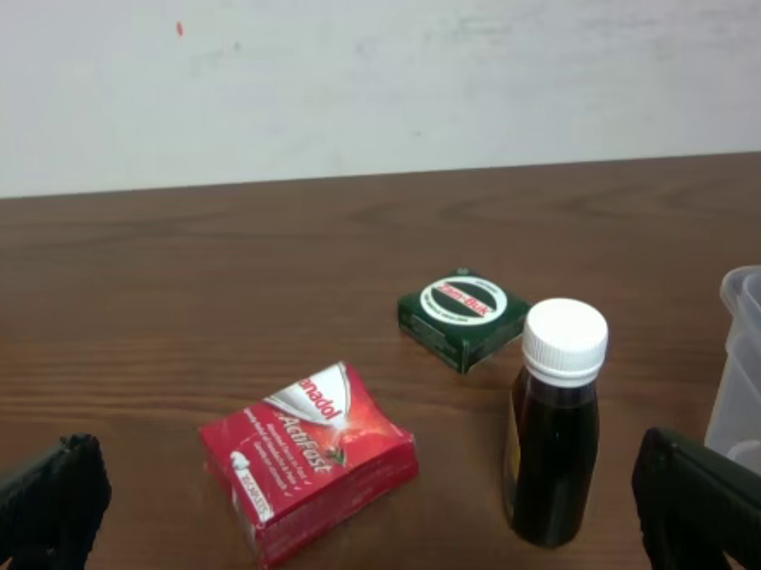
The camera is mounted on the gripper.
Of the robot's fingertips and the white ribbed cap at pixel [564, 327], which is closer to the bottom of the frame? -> The robot's fingertips are closer to the bottom edge than the white ribbed cap at pixel [564, 327].
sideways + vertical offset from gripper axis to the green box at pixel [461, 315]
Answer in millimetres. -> The in-plane displacement from the gripper axis to the green box at pixel [461, 315] amounts to 67 mm to the right and 115 mm down.
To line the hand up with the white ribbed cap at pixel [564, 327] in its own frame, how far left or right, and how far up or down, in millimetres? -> To center the white ribbed cap at pixel [564, 327] on the tool axis, the gripper moves 78 mm to the right and 41 mm down.
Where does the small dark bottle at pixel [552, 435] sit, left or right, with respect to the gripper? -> The answer is right.
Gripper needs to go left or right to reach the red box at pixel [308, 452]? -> For the red box at pixel [308, 452], it's left.
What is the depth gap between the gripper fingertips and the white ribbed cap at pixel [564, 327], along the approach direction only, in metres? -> The white ribbed cap at pixel [564, 327] is 0.105 m ahead.
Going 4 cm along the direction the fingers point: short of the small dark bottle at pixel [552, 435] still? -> yes
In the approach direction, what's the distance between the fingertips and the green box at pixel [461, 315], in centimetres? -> Still 23.5 cm.
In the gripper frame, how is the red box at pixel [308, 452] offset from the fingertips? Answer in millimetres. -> The hand-frame displacement from the fingertips to the red box at pixel [308, 452] is 22 mm to the left, 124 mm down and 125 mm forward.
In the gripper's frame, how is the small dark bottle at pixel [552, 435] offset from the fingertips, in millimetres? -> Using the gripper's own axes, the move from the fingertips to the small dark bottle at pixel [552, 435] is 77 mm to the right, 84 mm down and 95 mm forward.
